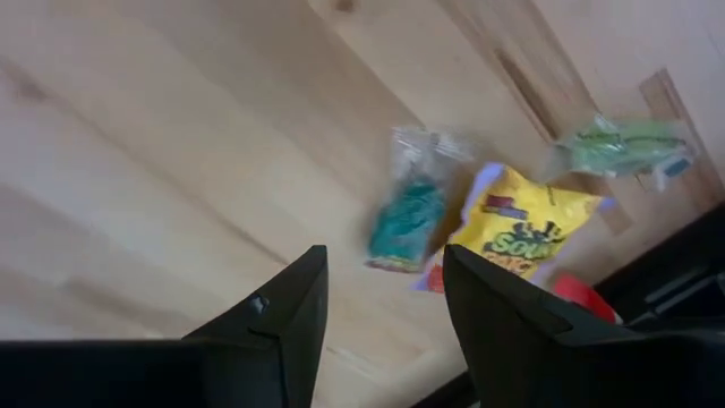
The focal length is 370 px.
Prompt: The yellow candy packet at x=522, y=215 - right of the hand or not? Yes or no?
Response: Yes

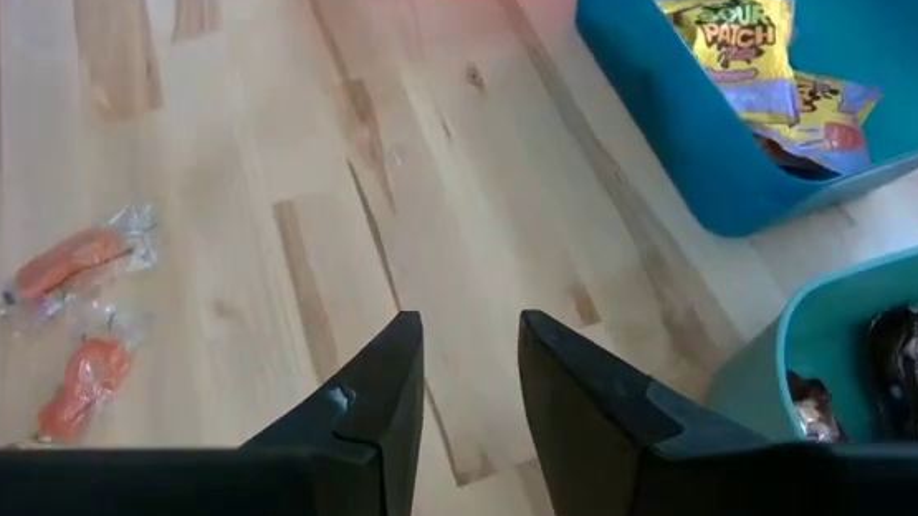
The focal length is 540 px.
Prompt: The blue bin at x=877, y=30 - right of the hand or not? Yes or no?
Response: Yes

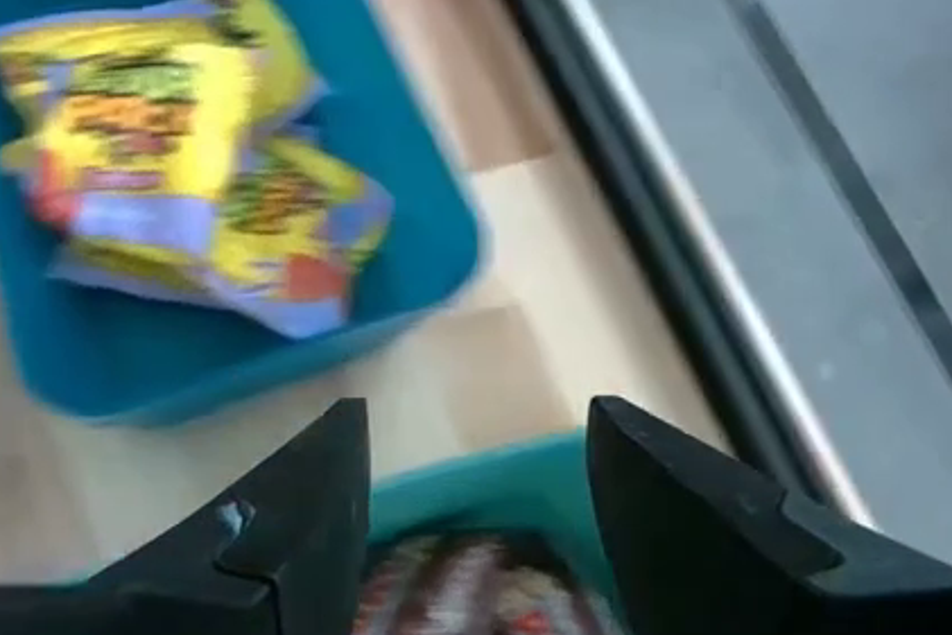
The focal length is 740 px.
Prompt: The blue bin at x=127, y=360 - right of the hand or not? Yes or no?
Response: No

